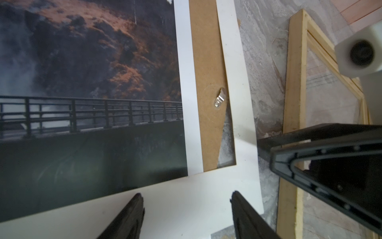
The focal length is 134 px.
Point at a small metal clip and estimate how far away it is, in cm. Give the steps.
Position in the image: (219, 100)
Edge pixels: (216, 107), (225, 89)
Apparent span = √((225 − 216)² + (107 − 89)²) = 20 px
Real span ≈ 2.3 cm
Depth = focal length × real span ÷ apparent span = 134 × 2.3 ÷ 20 = 15.4 cm
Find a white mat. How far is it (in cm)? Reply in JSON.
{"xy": [186, 206], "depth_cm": 11.5}
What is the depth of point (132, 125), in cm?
10.3
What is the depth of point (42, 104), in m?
0.082
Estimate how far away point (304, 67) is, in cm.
19.9
